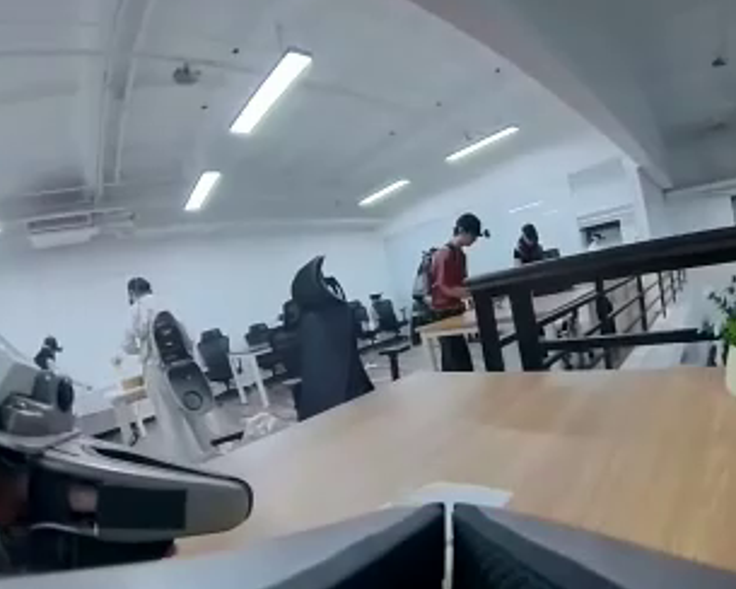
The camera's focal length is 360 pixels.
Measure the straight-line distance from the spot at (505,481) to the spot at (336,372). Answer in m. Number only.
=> 0.81
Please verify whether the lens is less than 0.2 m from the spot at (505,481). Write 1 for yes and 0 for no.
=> 0
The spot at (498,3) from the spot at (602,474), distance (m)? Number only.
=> 1.86
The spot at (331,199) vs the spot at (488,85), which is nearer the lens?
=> spot at (488,85)
